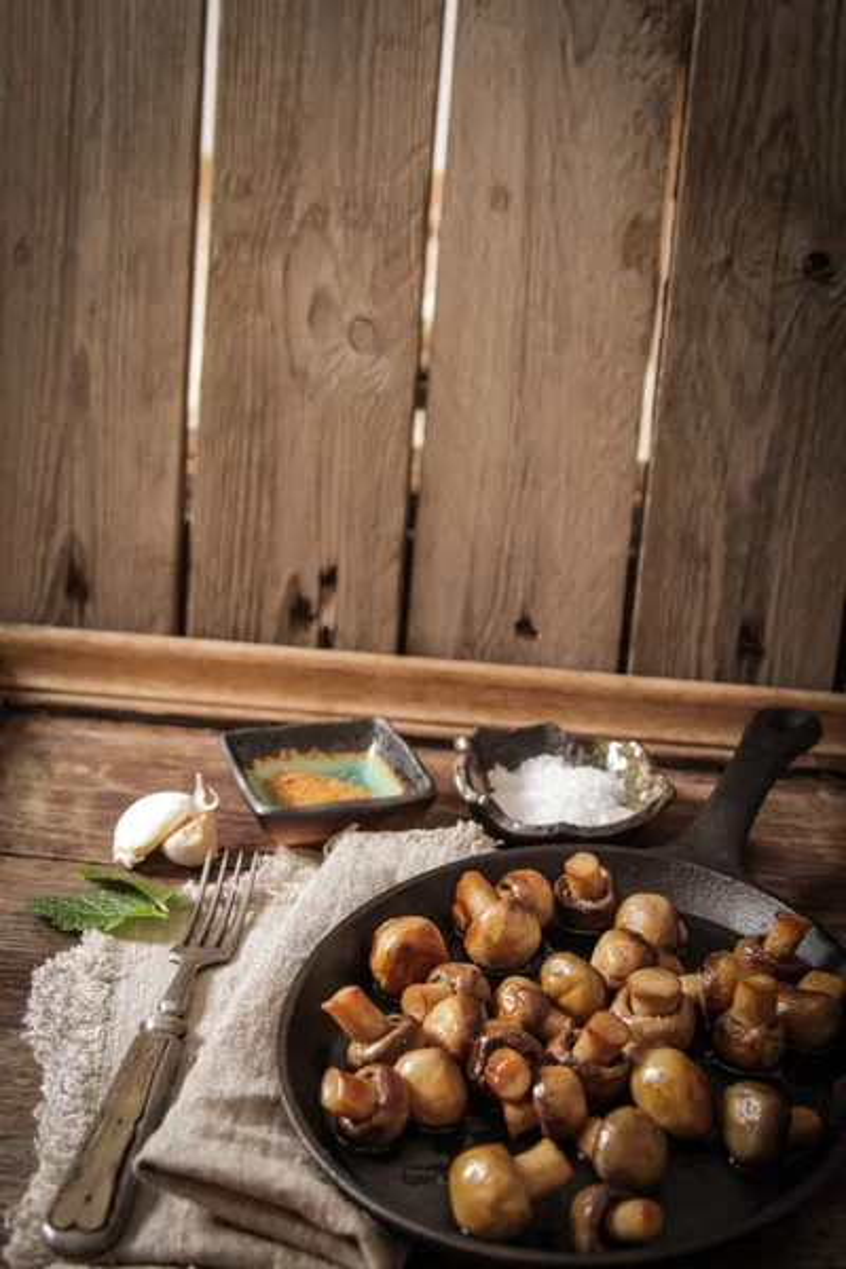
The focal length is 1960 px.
Find the true width of the garlic clove at <149, 825>.
0.9 inches
With the gripper opened to 0.6 inches, will the browned mushroom cap at <502, 1187> fit between the fingers? Reply YES or NO.
NO
What is the longest measurement of the square ceramic dish at <337, 760>?
4.0 inches
Where along the depth axis is the garlic clove at <149, 825>, counting from the camera?
35.5 inches
i wonder if the pile of mushroom at <574, 1045> is wider than 4.4 inches
Reply YES or NO.
YES
Measure longest side of the coarse salt in bowl at <557, 783>.
4.2 inches
Give me the range from the camera to the pile of mushroom at <574, 1045>.
28.7 inches
